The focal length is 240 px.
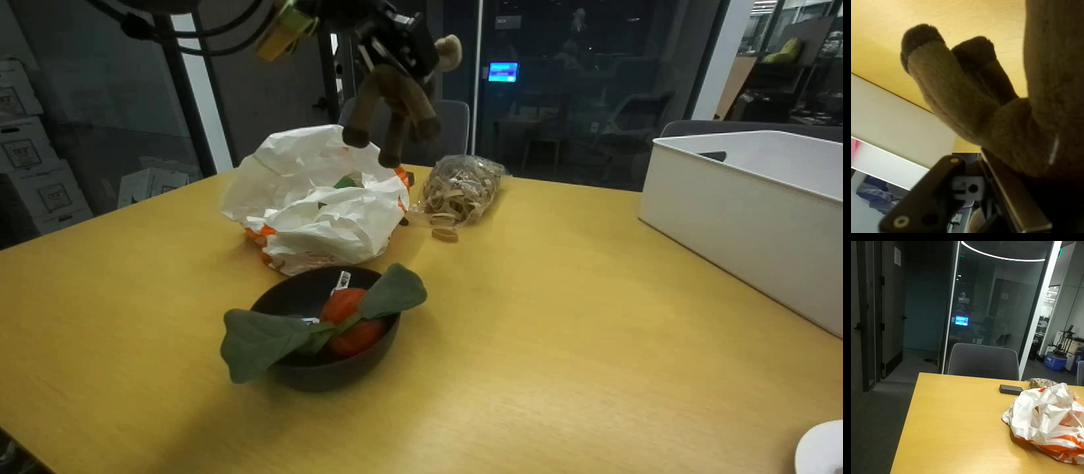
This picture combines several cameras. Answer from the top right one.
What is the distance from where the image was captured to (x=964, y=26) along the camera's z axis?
1.388ft

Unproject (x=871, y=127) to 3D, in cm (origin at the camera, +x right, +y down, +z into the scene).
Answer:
(-23.2, 2.6, 58.5)

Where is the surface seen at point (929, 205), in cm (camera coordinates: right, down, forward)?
(-1.4, 3.4, 9.0)

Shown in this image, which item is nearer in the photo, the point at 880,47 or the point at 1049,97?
the point at 1049,97

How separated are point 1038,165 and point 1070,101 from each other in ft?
0.09

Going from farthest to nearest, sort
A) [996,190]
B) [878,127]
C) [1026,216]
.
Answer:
1. [878,127]
2. [996,190]
3. [1026,216]

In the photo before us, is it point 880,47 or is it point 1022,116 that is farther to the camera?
point 880,47

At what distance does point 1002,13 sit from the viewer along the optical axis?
0.38m

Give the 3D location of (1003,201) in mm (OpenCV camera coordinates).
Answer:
(14, 33, 90)

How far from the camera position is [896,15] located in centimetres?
44.3

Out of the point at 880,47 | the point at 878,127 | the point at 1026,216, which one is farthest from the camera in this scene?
the point at 878,127

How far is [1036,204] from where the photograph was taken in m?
0.08

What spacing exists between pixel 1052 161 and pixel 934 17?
396 millimetres

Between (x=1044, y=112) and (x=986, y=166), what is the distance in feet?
0.13

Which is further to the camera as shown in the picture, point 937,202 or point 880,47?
point 880,47

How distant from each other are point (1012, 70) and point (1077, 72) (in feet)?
1.33

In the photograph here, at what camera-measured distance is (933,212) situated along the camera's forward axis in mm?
86

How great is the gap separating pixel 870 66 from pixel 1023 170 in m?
0.57

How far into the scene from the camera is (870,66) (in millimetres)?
590

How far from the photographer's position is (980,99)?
4.50 inches

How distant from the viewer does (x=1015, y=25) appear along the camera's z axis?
0.39m

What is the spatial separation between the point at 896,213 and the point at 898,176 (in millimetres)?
811

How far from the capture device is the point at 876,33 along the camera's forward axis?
495 millimetres
